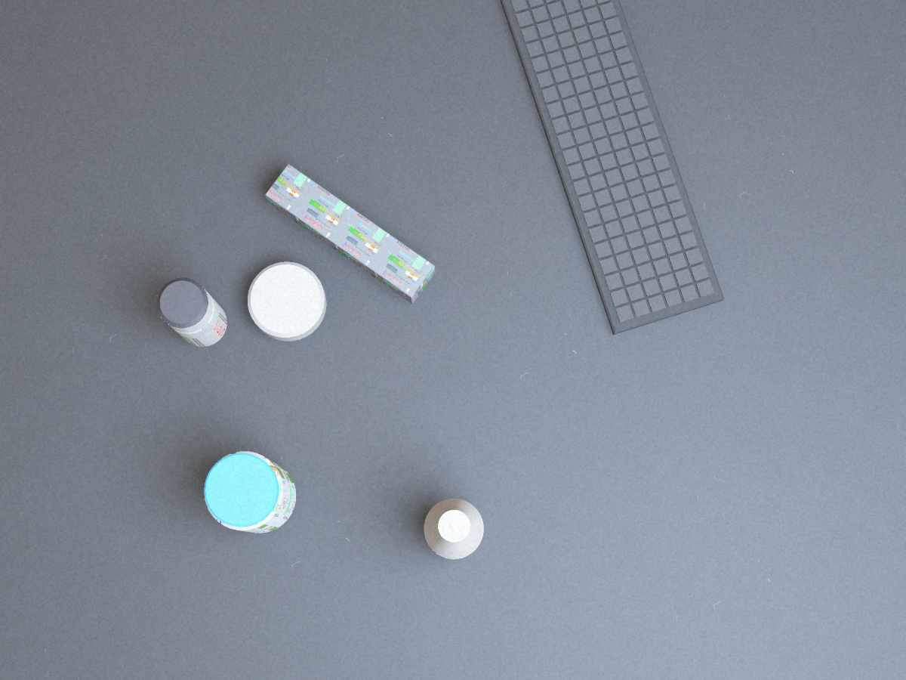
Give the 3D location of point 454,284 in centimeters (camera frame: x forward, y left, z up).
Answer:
(159.3, -0.1, 6.3)

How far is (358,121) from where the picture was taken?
1.623m

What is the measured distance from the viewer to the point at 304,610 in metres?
1.536

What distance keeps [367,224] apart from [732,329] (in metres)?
0.426

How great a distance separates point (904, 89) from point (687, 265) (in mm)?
334

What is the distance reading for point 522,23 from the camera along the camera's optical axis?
1.624 meters

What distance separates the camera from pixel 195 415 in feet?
5.147

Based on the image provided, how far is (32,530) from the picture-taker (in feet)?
5.080

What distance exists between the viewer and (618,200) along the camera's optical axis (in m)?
1.594

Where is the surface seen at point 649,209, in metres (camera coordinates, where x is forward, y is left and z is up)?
(1.593, -0.222, 0.147)

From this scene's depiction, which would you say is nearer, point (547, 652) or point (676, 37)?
point (547, 652)

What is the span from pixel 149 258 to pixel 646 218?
22.15 inches

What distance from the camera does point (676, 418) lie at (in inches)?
61.81

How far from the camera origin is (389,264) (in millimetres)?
1553

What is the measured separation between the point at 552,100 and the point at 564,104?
1.5 cm

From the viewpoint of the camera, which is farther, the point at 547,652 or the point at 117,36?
the point at 117,36
